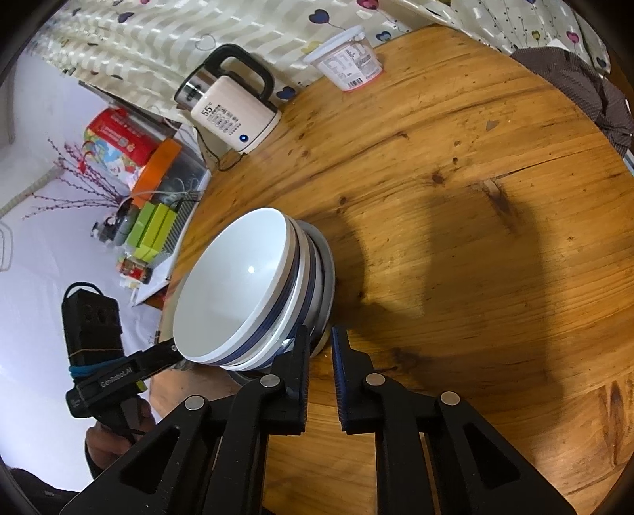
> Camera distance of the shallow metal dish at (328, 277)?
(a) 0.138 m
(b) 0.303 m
a
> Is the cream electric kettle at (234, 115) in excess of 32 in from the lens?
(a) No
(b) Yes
a
